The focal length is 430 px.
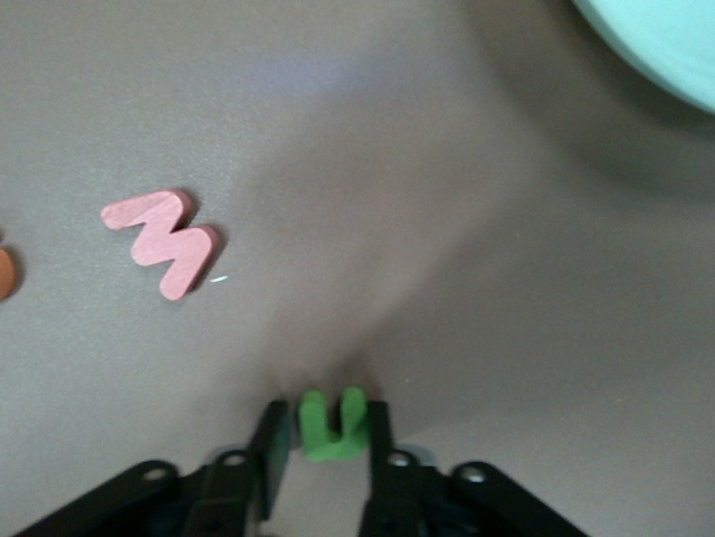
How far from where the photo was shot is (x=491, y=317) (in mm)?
152

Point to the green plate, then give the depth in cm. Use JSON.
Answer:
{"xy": [659, 46], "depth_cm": 12.0}

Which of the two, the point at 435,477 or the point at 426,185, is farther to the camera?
the point at 426,185

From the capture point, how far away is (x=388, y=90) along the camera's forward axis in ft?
0.444

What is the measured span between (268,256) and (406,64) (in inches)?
2.96

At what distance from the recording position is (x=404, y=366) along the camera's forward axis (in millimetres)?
154

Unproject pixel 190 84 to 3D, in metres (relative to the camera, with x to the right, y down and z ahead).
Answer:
(-0.053, -0.057, 0.133)

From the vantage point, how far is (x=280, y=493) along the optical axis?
0.162m

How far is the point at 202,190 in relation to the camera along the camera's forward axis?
0.457ft

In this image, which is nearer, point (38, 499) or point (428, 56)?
point (428, 56)

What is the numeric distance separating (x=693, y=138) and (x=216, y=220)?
0.521 feet

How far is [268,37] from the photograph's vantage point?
5.16 inches

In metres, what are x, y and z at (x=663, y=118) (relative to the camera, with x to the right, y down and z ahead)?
(0.098, -0.049, 0.139)

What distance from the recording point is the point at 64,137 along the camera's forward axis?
134 millimetres

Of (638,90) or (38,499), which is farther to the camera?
(38,499)

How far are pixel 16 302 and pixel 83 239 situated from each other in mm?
32

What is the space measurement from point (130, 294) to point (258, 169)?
6.1cm

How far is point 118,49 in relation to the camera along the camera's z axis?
130mm
